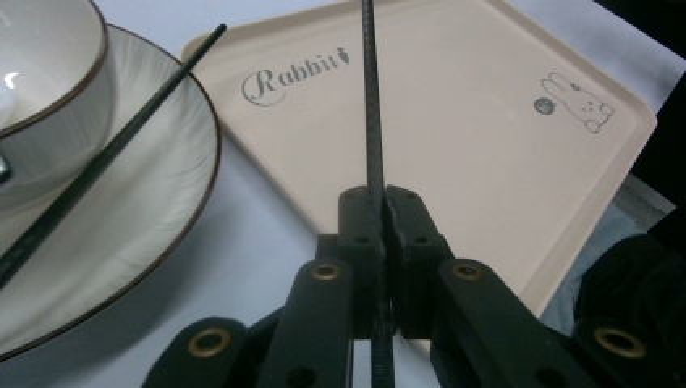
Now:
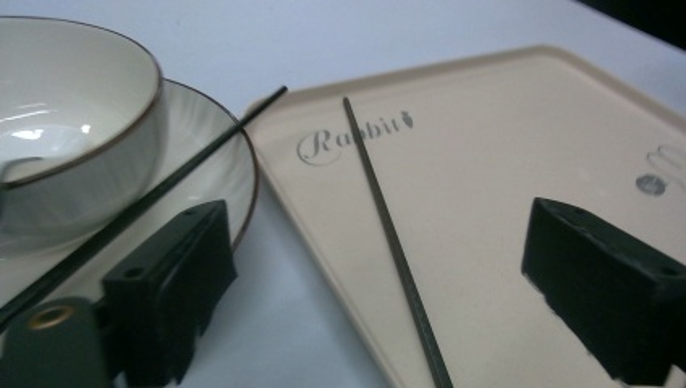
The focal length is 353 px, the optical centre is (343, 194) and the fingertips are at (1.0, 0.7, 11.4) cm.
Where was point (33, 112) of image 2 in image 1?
out of view
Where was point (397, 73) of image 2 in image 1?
[328, 7]
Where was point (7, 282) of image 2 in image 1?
out of view
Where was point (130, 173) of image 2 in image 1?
[97, 123]
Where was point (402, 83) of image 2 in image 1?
[333, 18]
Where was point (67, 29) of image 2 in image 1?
out of view
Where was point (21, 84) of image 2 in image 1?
out of view
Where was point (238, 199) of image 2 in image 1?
[198, 144]
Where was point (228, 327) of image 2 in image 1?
[213, 260]
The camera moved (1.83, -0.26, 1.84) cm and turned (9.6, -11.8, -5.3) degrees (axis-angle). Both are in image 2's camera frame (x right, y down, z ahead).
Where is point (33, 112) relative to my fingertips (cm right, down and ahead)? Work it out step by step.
Match in image 1: out of view, so can't triangulate
Depth ≈ 16.7 cm
Right of the camera ≈ -14.9 cm
Down from the camera ≈ -3.9 cm
Offset = (right, down, depth) − fingertips = (-14.9, -3.9, 16.7) − (1.0, 0.7, 11.4) = (-15.9, -4.6, 5.3) cm
Between the fingers? no
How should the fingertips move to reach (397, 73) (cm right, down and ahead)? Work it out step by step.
Match in image 1: (328, 7)
Lens distortion: small
Corrected for the turn = (328, 7) rotated by (-9.6, 11.8, 5.3) degrees = (414, 78)
Disparity in x = 414 − 397 = 17 px
Pixels from centre = 414 − 343 = 71 px
Depth = (focal length × move right − pixels from centre × move ahead) / disparity = (353 × 1.83 − 71 × 1.84) / 17 = (645.99 − 130.64) / 17 = 515.35 / 17 = 30.3 cm
Right of the camera = (x − centre x) × depth / focal length = (397 − 343) × 30.3 / 353 = 4.6 cm
Down from the camera = (y − centre y) × depth / focal length = (73 − 194) × 30.3 / 353 = -10.4 cm
Offset = (right, down, depth) − fingertips = (4.6, -10.4, 30.3) − (1.0, 0.7, 11.4) = (3.6, -11.1, 18.9) cm
Between the fingers? no
